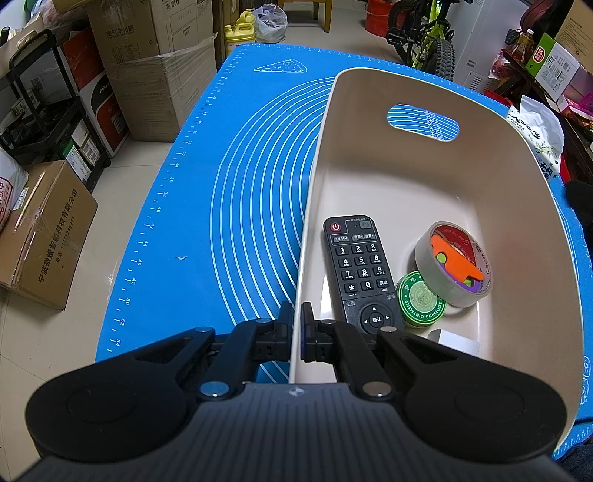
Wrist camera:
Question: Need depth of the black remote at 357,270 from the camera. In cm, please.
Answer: 22.2 cm

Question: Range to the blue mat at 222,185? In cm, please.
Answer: 27.7 cm

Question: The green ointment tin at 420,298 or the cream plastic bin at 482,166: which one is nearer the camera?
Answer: The green ointment tin

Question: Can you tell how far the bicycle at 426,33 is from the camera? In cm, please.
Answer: 68.6 cm

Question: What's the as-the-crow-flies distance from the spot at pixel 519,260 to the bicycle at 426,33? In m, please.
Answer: 0.930 m

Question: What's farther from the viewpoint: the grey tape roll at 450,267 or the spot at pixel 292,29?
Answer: The spot at pixel 292,29

